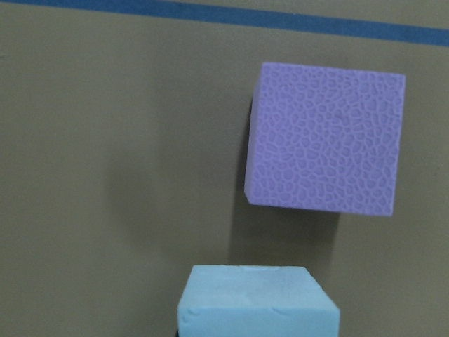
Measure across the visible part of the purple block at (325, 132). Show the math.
Physical size ≈ 5.9 cm
Endpoints: (318, 210), (331, 68)
Size in pixels = √((331 − 318)² + (210 − 68)²) = 143 px
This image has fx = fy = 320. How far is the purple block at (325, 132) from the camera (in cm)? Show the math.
Depth = focal length × physical size ÷ size in pixels = 320 × 5.9 ÷ 143 = 13.2 cm
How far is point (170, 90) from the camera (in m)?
0.20
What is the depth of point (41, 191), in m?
0.20
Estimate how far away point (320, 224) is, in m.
0.20
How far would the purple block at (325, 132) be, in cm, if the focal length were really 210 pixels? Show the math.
Depth = focal length × physical size ÷ size in pixels = 210 × 5.9 ÷ 143 = 8.7 cm
